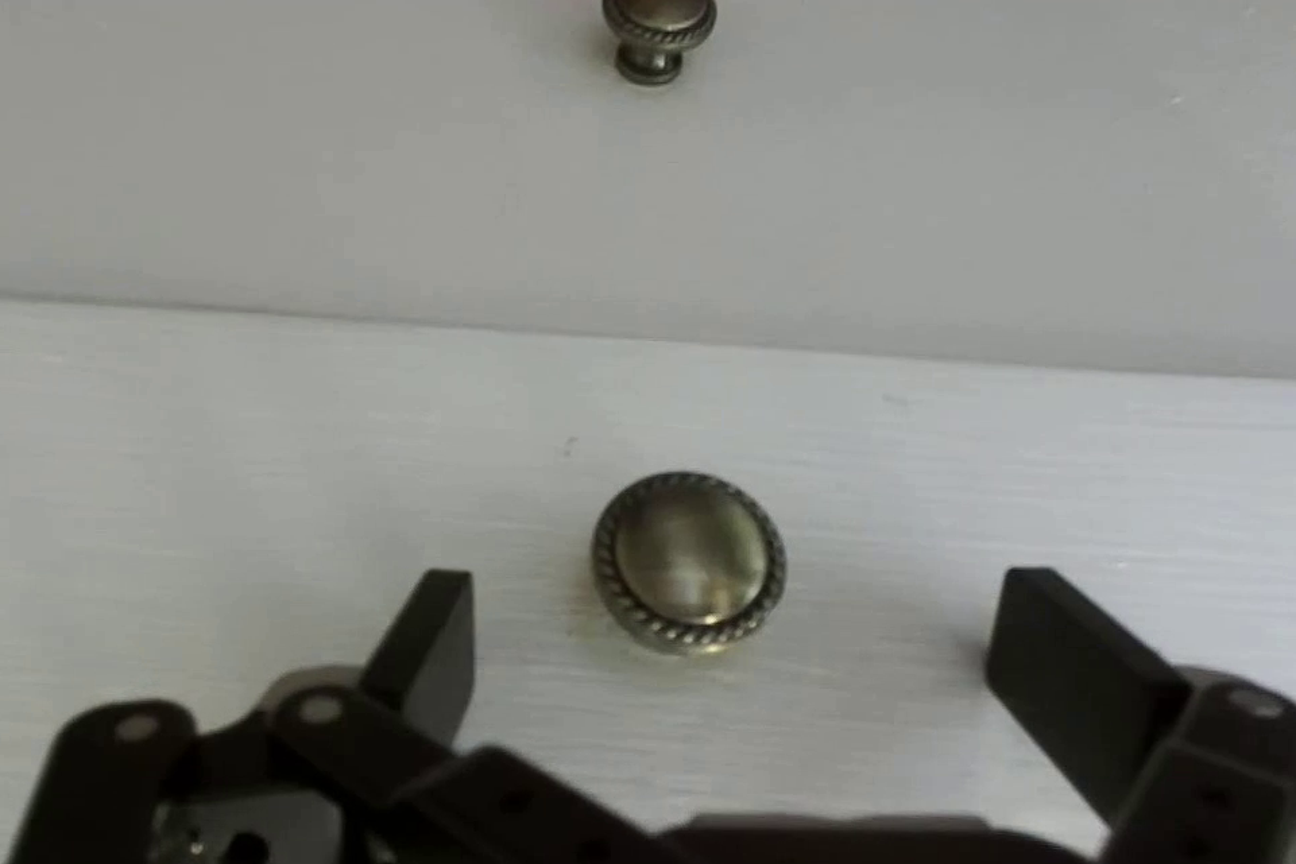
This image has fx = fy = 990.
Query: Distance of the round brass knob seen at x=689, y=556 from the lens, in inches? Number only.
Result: 6.9
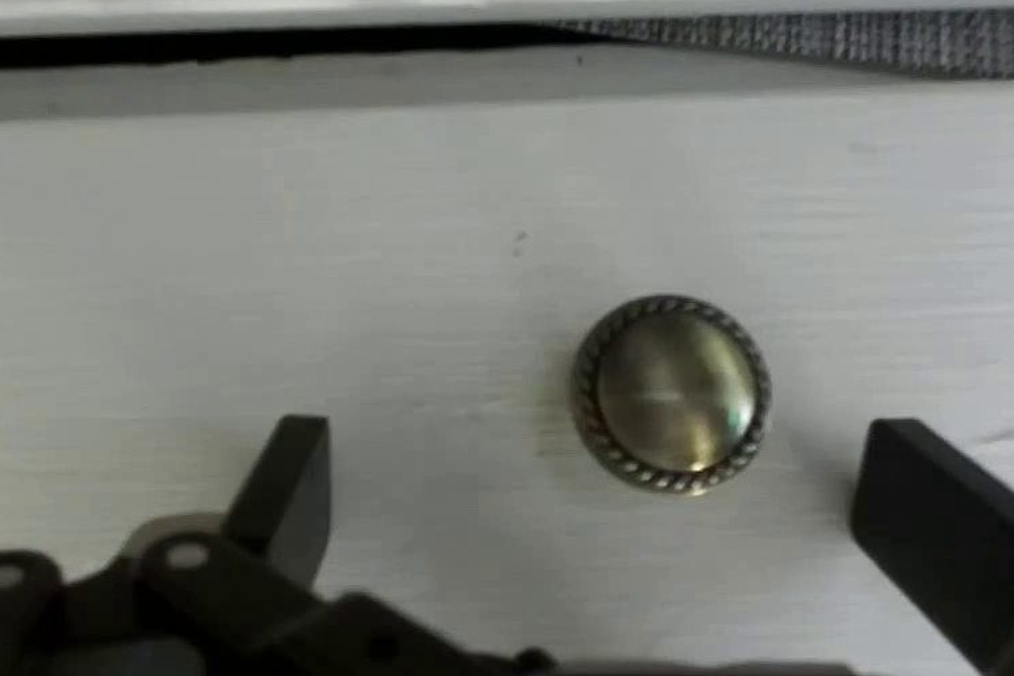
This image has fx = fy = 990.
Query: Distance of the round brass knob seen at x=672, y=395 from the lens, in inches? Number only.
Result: 6.0
